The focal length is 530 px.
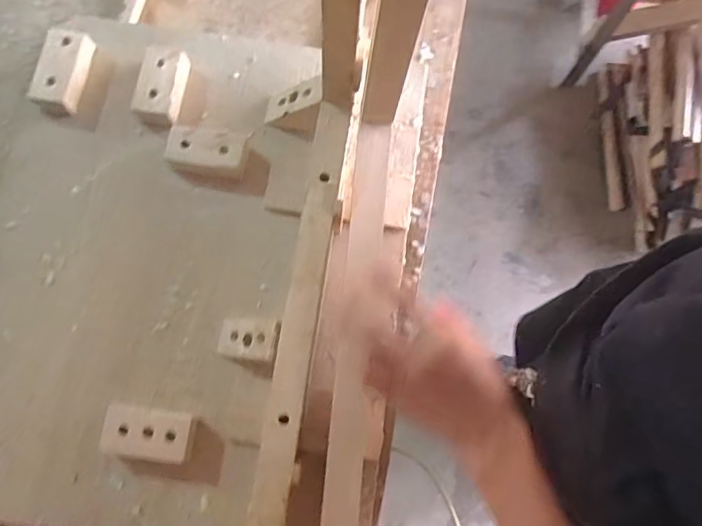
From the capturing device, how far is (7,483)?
475 millimetres

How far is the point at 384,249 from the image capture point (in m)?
0.54

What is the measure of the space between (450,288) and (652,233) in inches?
21.54

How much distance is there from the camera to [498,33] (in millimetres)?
1636

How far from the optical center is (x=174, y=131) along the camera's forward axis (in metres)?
0.53

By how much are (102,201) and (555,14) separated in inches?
61.42

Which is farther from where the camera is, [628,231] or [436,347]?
[628,231]

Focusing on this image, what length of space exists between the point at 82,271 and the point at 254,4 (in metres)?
0.38

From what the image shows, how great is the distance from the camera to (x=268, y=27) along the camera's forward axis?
2.103 ft

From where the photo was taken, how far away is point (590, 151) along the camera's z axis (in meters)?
1.47

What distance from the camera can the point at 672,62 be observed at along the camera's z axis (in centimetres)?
132.7

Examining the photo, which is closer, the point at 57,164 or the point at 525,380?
the point at 525,380

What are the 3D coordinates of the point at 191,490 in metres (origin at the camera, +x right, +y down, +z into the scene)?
(-0.144, 0.205, 0.477)

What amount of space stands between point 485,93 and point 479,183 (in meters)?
0.29

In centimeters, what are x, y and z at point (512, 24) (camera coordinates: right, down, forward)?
(49.8, -73.8, 163.8)

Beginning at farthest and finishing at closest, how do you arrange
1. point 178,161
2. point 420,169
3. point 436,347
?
point 420,169
point 178,161
point 436,347

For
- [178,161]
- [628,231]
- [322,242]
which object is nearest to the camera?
[322,242]

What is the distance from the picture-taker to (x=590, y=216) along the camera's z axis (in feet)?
4.62

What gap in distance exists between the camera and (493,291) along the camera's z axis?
1.39 metres

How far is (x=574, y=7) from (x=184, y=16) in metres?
1.40

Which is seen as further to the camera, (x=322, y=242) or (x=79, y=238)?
(x=79, y=238)

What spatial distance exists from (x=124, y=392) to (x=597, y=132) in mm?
1419

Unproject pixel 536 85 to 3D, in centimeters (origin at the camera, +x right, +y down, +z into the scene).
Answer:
(54.6, -52.2, 155.8)
